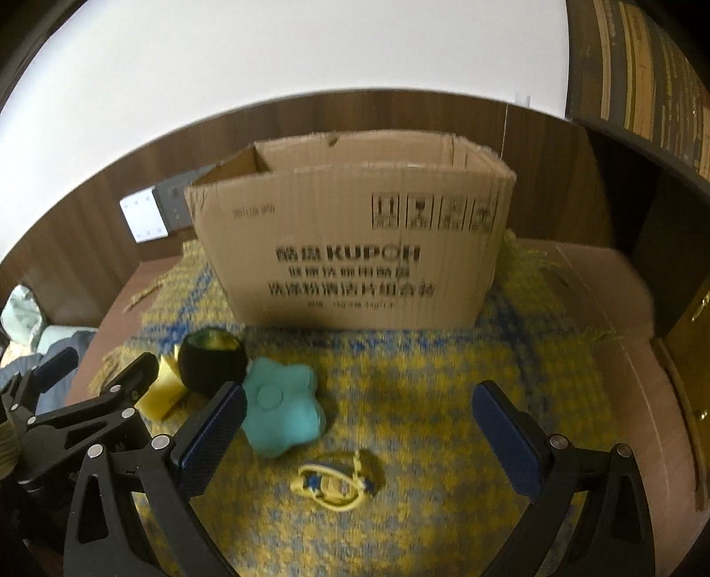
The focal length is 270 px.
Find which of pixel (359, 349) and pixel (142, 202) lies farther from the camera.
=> Pixel (142, 202).
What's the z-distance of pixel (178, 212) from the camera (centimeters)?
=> 34cm.
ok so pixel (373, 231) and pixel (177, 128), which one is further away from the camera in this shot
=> Pixel (177, 128).
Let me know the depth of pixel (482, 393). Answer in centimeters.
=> 10cm.
